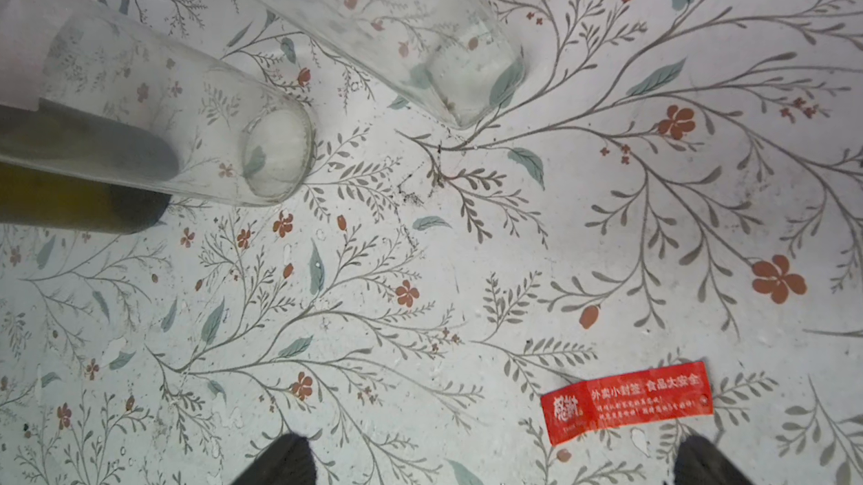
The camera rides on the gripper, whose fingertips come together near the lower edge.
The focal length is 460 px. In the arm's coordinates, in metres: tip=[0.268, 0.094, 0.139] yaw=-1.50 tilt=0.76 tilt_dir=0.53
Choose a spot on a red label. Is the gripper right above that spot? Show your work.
Red label: pixel (627, 401)
Where the gripper would land: (608, 375)
Offset right in the image: about 0.007 m
Offset up in the image: about -0.010 m
Image right, in the arm's axes = (cos(yaw), sin(yaw)) = (cos(-1.50), sin(-1.50)) = (0.071, -0.997)
Image up, in the arm's axes = (-sin(yaw), cos(yaw)) = (0.997, 0.071)
Move = offset right * image right + offset up * image up = 0.007 * (0.071, -0.997) + (-0.010) * (0.997, 0.071) = (-0.009, -0.008) m
New position = tip + move = (0.268, 0.094) + (-0.009, -0.008) = (0.259, 0.086) m
Distance to move = sqrt((-0.009)^2 + (-0.008)^2) = 0.012 m
Lined up (within 0.02 m)? 0.012 < 0.02, so yes
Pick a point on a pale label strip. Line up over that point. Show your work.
Pale label strip: pixel (12, 41)
Where the gripper would land: (608, 375)
Offset right in the image: about -0.190 m
Offset up in the image: about 0.120 m
Image right, in the arm's axes = (cos(yaw), sin(yaw)) = (cos(-1.50), sin(-1.50)) = (0.071, -0.997)
Image up, in the arm's axes = (-sin(yaw), cos(yaw)) = (0.997, 0.071)
Move = offset right * image right + offset up * image up = -0.190 * (0.071, -0.997) + 0.120 * (0.997, 0.071) = (0.106, 0.198) m
New position = tip + move = (0.268, 0.094) + (0.106, 0.198) = (0.374, 0.292) m
Distance to move = sqrt(0.106^2 + 0.198^2) = 0.225 m
Lined up before moving (within 0.02 m)? 0.225 >= 0.02, so no
